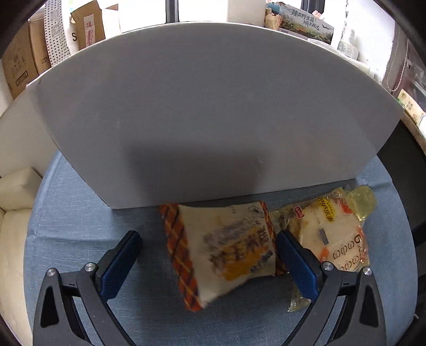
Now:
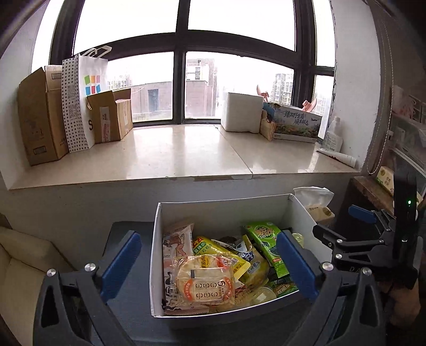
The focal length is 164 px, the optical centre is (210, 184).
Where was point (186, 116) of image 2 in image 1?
[181, 17]
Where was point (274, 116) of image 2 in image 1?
[280, 12]
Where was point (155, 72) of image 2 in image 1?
out of view
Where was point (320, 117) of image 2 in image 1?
[332, 28]
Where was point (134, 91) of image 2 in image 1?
[123, 5]
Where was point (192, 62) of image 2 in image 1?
out of view
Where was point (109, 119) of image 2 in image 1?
[93, 24]
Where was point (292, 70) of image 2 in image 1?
out of view
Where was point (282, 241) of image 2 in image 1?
on the gripper
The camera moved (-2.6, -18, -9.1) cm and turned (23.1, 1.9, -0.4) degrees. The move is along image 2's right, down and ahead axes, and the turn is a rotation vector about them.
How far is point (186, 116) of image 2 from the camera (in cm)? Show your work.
Match in image 1: (181, 17)
Lens distortion: too large to triangulate
Depth by eye ~ 83.6 cm
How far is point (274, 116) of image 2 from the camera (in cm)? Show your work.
Match in image 1: (280, 12)
Lens distortion: too large to triangulate
Depth by eye ~ 61.8 cm
